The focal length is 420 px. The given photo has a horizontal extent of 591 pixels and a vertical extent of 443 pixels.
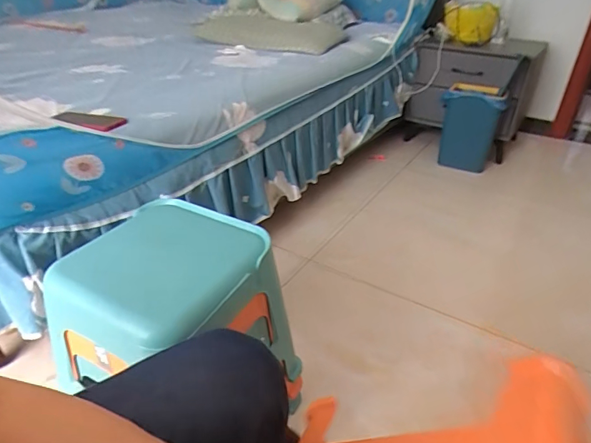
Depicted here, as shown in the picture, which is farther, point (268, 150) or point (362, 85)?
point (362, 85)

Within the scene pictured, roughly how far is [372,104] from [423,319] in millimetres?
794

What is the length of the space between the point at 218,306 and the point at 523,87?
1.525m

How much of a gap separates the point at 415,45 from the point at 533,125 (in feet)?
2.398

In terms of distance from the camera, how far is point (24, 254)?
2.330 ft

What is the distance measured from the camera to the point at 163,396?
324mm

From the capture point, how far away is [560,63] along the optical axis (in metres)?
1.801

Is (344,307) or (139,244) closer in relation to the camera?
(139,244)

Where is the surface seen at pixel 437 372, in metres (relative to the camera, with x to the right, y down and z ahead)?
(0.310, 0.330, 0.922)

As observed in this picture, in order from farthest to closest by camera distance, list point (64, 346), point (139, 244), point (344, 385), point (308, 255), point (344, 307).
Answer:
point (308, 255) > point (344, 307) > point (344, 385) > point (139, 244) > point (64, 346)

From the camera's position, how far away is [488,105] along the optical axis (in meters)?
1.491

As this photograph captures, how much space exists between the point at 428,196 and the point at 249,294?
1.106 m

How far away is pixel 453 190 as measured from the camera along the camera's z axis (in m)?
1.587

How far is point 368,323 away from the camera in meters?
1.043

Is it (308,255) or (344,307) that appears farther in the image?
(308,255)

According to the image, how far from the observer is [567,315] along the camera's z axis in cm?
110.8

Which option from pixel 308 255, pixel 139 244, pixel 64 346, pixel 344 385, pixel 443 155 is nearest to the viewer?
pixel 64 346

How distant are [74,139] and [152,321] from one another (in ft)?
1.289

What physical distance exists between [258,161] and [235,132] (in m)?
0.127

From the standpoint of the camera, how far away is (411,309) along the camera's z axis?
106.9cm

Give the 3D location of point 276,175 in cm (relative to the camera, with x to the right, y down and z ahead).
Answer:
(-5.4, -13.1, 120.7)

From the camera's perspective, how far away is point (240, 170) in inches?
43.00

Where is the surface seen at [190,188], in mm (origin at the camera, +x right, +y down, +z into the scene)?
(-246, -77, 987)
